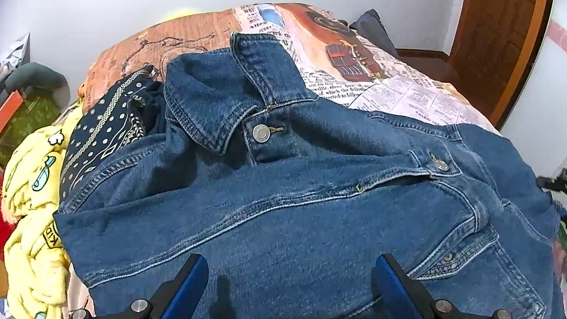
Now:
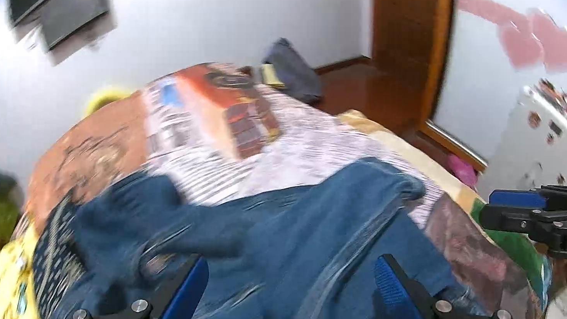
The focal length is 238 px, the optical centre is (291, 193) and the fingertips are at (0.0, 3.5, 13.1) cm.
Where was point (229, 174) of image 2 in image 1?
[340, 87]
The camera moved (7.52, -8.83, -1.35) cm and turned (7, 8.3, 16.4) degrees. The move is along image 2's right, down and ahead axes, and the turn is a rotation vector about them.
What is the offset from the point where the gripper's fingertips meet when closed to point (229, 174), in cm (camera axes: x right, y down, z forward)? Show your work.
Match in image 1: (340, 87)
Lens distortion: too large to triangulate
Depth ≈ 33.4 cm
Right of the camera ≈ -9.0 cm
Down from the camera ≈ -2.8 cm
Offset = (right, down, depth) − fingertips = (-9.0, -2.8, 33.4) − (0.0, 3.5, 13.1) = (-9.0, -6.3, 20.3) cm
Between the fingers? no
